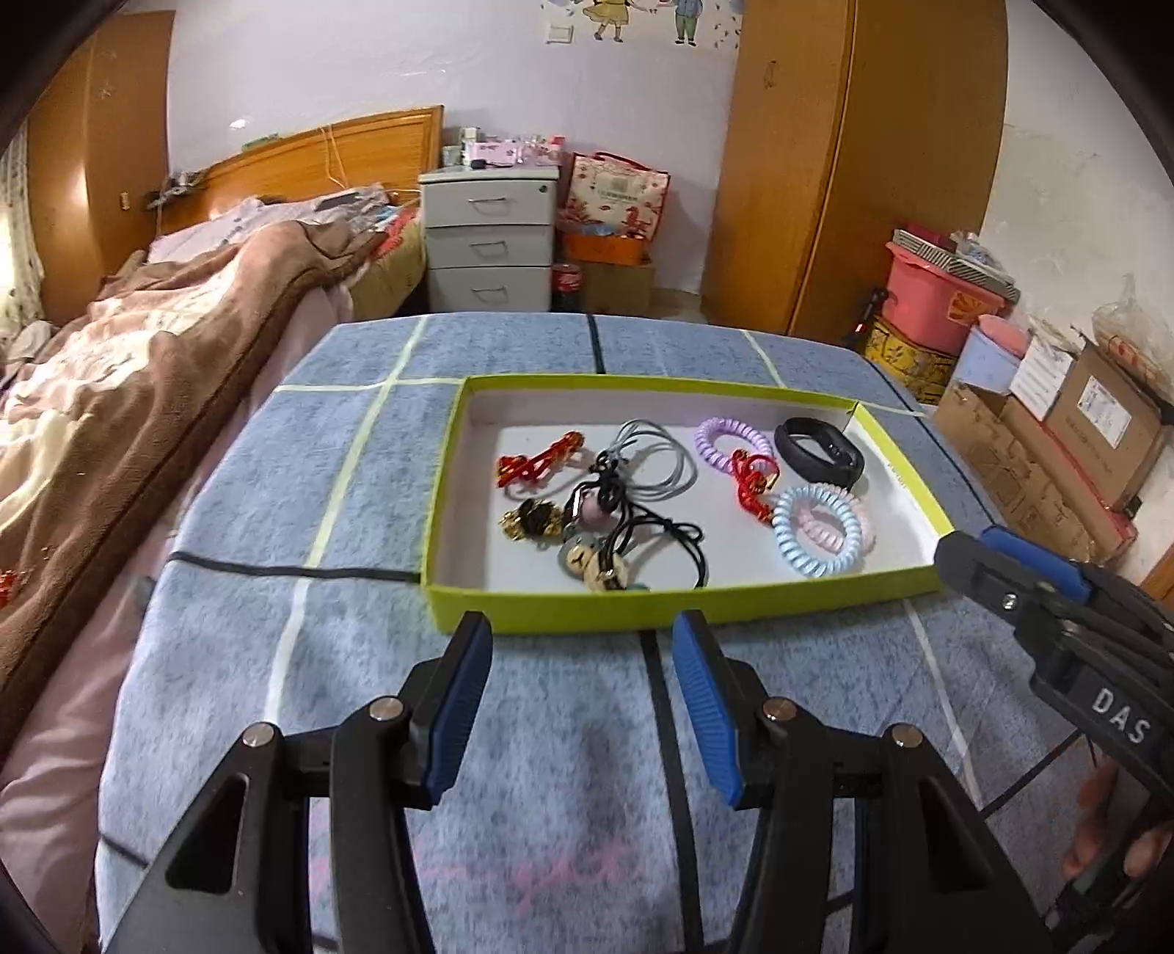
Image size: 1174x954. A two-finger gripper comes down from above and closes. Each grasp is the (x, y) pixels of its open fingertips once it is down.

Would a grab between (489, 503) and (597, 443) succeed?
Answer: Yes

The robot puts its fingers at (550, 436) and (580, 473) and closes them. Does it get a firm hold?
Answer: Yes

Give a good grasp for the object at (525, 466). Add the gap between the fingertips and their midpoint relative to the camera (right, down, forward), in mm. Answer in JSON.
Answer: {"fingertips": [[528, 448], [560, 488]], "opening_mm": 36, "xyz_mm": [-20, -20, 242]}

